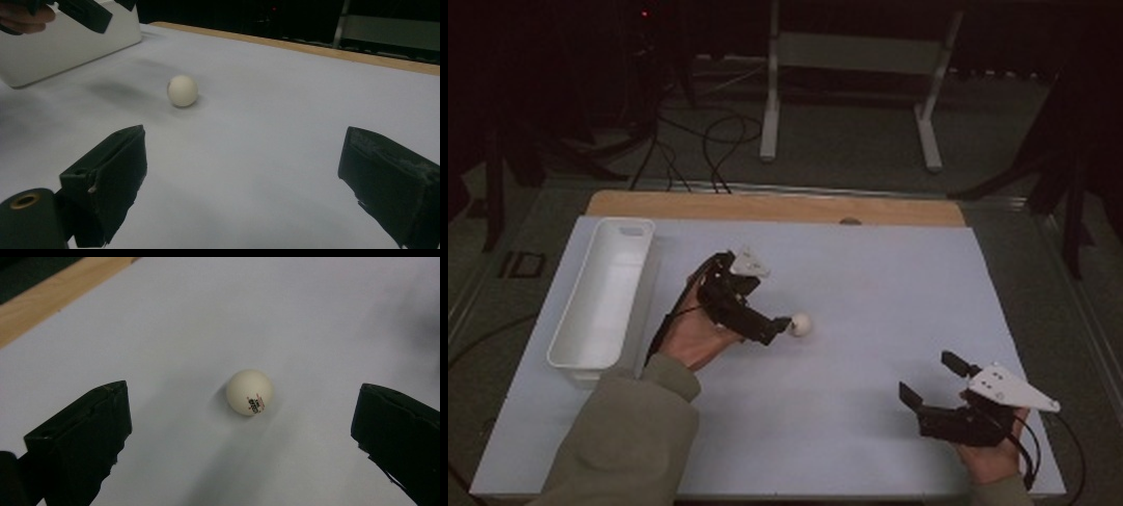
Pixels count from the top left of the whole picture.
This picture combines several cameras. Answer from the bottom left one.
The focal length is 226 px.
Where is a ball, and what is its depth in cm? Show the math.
Position in the image: (249, 392)
Edges: (232, 375), (265, 408)
Span in pixels = √((265 - 232)² + (408 - 375)²) = 47 px
Real span ≈ 3.8 cm
Distance = focal length · real span / span in pixels = 226 · 3.8 / 47 = 18.3 cm
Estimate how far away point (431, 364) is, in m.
0.239
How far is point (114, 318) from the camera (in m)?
0.265
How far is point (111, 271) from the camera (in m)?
0.320
